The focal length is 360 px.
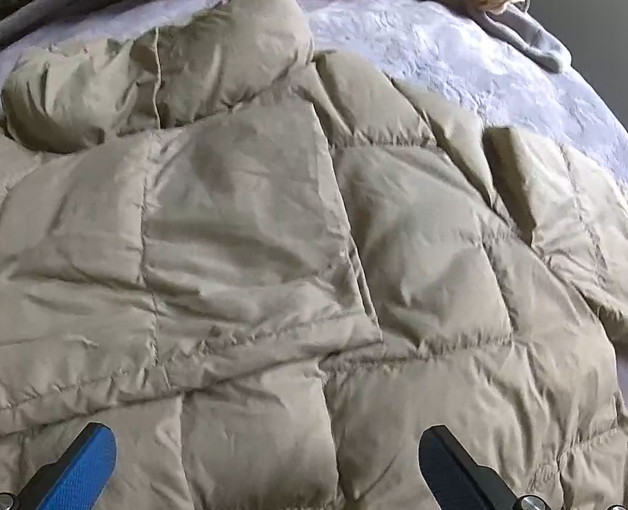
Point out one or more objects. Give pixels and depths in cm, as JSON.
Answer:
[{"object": "bedcover", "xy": [467, 56], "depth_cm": 33.3}, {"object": "jacket", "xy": [237, 285], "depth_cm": 15.1}]

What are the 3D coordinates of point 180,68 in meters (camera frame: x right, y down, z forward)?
(-0.077, -0.120, 0.197)

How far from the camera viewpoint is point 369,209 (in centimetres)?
18.3

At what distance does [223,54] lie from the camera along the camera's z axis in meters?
0.197

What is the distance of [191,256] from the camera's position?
154mm

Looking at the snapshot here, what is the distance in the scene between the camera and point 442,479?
0.270 ft

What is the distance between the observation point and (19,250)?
13.9cm

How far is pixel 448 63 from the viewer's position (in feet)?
1.031

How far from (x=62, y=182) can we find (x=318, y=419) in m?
0.179

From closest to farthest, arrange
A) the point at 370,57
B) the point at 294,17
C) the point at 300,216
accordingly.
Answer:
the point at 300,216 → the point at 294,17 → the point at 370,57

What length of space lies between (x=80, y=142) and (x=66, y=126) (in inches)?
0.60

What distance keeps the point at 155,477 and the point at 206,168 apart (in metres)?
0.144

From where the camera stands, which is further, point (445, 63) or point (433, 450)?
point (445, 63)

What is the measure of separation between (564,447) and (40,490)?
209 mm

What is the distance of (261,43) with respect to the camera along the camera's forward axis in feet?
0.661

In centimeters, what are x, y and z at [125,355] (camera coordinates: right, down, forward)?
(-7.5, 3.9, 12.8)

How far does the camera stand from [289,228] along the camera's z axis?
0.544 ft

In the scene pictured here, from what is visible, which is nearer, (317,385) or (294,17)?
(317,385)
